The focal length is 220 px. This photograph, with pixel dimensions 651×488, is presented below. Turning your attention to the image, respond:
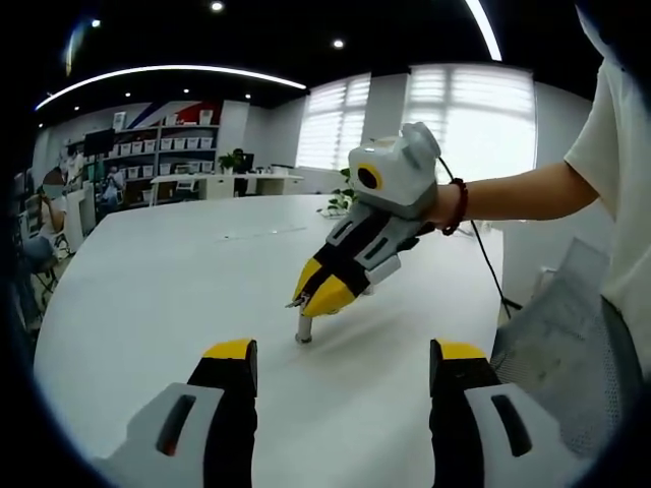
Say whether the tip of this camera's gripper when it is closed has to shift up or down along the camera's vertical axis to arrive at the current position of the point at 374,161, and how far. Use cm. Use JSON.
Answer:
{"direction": "up", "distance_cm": 12.8}

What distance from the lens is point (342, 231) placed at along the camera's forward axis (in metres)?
0.219

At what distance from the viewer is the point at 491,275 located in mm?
514

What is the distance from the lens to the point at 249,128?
449.5 centimetres

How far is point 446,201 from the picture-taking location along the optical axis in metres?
0.198

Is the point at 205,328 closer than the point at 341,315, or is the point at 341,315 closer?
the point at 205,328

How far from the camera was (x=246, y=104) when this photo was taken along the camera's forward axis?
4155 millimetres

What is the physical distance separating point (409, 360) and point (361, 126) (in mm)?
3485

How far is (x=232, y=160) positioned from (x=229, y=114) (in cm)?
243.5

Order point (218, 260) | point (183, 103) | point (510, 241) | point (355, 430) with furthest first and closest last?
point (183, 103) > point (510, 241) > point (218, 260) > point (355, 430)

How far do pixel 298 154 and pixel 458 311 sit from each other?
4.501 m

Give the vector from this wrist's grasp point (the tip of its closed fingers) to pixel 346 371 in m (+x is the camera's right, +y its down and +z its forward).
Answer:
(0.003, 0.072, 0.083)

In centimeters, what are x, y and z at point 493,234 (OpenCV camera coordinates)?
(106.4, -9.3, 121.3)

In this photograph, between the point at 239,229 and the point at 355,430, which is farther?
the point at 239,229

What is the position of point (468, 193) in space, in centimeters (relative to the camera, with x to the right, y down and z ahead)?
(14.3, -6.0, 20.4)

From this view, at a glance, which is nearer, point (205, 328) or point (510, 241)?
point (205, 328)

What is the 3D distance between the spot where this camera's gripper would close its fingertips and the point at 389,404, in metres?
0.111

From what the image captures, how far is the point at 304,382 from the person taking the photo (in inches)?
6.97

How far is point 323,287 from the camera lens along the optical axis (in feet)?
0.604

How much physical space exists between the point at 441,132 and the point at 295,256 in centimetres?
253.5

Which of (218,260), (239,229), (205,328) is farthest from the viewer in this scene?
(239,229)

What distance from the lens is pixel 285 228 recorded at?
628mm

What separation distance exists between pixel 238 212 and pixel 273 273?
481mm

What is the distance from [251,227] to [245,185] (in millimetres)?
3501

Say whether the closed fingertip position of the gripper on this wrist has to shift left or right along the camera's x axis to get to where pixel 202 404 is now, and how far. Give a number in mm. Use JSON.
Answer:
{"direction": "left", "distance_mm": 47}

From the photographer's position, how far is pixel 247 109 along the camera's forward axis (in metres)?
4.238

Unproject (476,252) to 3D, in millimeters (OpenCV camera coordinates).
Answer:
(524, 19, 708)
